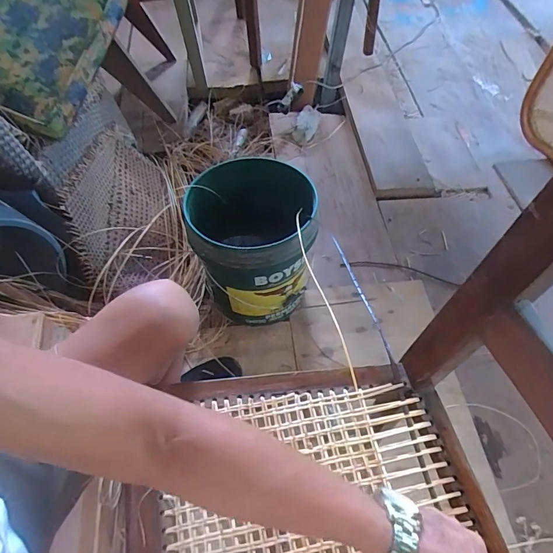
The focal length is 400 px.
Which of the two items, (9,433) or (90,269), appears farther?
(90,269)

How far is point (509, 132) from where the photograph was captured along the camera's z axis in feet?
4.757

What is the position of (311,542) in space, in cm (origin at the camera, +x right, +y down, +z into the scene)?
(3.8, 28.6, 43.3)

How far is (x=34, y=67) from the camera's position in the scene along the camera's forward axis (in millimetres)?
864

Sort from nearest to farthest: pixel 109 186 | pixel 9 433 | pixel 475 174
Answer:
pixel 9 433 → pixel 109 186 → pixel 475 174

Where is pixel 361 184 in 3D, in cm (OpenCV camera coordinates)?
(28.0, -30.5, 133.1)

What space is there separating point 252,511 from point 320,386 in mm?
201

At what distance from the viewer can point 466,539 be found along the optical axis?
1.230 ft

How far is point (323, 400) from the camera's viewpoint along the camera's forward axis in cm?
51.3

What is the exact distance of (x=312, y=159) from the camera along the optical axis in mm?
1418

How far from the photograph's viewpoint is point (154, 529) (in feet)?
1.417

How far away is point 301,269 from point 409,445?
493 millimetres

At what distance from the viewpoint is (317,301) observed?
1.087m

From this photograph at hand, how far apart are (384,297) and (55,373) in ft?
3.063

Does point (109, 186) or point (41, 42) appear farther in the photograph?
point (109, 186)

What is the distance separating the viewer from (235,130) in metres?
1.617

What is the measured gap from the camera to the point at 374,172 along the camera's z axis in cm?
137.9

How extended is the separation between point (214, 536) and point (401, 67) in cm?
184.0

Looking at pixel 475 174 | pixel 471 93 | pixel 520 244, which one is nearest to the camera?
pixel 520 244

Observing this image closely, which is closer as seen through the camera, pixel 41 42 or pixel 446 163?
pixel 41 42

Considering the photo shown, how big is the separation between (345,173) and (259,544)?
3.777ft

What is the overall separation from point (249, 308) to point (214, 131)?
3.266 ft

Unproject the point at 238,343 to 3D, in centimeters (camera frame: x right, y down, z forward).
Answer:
(-9.6, 17.0, 101.4)
